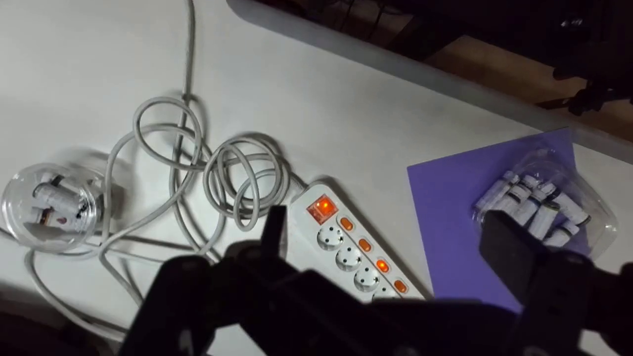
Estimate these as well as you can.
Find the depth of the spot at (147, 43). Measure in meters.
roughly 0.510 m
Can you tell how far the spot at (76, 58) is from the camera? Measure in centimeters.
roughly 50.9 cm
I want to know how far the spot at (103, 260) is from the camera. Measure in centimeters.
roughly 51.7 cm
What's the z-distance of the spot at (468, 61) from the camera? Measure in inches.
roughly 44.2 in
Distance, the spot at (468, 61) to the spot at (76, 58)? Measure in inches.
roughly 40.6 in
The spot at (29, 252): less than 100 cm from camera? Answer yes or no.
yes
